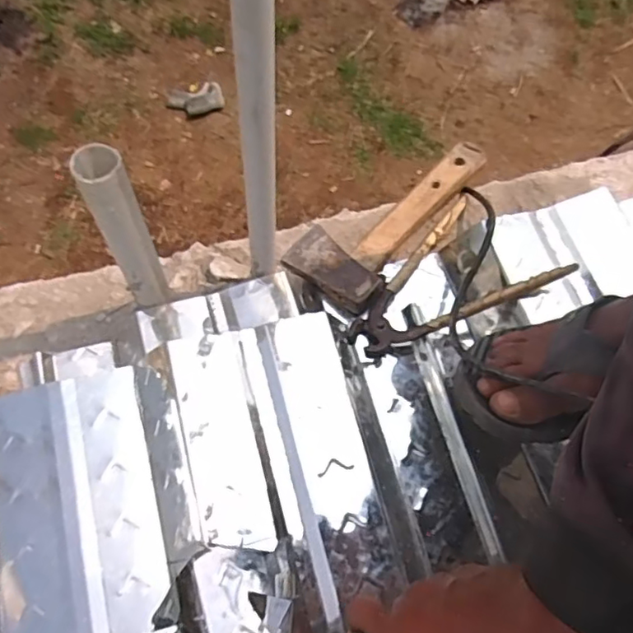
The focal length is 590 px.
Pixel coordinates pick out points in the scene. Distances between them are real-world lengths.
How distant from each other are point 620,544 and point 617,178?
1.623 ft

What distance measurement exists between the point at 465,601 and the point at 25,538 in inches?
13.67

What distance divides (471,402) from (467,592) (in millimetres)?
160

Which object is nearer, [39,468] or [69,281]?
[39,468]

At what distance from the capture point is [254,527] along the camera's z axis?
444mm

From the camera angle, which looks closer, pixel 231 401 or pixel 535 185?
pixel 231 401

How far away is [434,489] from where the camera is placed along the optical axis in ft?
1.678

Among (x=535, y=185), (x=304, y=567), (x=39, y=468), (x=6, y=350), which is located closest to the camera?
(x=304, y=567)

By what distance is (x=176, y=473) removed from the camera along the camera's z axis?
0.462 metres

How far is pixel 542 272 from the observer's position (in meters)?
0.548

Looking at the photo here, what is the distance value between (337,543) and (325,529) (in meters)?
0.014

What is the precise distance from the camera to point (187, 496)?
1.476 feet

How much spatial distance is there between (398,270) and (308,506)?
0.258m

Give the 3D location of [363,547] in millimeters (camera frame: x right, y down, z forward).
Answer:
(35, 175, 446)

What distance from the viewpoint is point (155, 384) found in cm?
49.7

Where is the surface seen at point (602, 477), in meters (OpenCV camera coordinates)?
(0.133, 0.075, 0.277)

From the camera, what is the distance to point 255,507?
0.452 meters

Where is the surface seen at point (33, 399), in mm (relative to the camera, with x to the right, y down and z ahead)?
(-242, 71, 499)

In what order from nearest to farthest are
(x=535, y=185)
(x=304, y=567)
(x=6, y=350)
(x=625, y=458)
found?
1. (x=625, y=458)
2. (x=304, y=567)
3. (x=6, y=350)
4. (x=535, y=185)

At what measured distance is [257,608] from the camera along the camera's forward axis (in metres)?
0.439

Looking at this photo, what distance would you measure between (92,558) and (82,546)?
0.039ft

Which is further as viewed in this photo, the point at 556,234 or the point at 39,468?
the point at 556,234

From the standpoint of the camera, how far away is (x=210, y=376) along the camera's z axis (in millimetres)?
484
